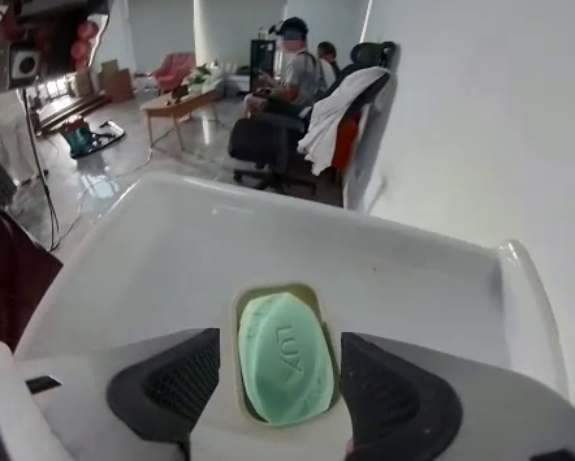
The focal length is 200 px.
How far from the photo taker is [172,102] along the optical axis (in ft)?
4.806

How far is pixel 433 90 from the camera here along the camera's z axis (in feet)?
1.425

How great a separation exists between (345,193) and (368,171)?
1.399 feet

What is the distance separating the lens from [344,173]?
151.3 cm

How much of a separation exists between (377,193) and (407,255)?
670 millimetres

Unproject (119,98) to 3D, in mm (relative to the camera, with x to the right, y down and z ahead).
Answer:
(-3413, -2803, 2830)

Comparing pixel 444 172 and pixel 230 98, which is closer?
pixel 444 172

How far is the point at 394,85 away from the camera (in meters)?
0.707

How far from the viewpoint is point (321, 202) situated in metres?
1.452

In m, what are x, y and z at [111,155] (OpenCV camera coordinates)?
(-1.874, -0.835, 1.594)

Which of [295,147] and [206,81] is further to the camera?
[206,81]

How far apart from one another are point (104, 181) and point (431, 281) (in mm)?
2187

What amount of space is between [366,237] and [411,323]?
3.75 inches

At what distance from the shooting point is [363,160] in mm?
1065

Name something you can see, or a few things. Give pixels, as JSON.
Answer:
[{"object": "white counter", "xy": [247, 235]}, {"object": "beige dish", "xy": [242, 305]}]

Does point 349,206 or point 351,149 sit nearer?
point 349,206

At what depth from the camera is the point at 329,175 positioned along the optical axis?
1.671 m

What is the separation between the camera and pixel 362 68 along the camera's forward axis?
854 mm
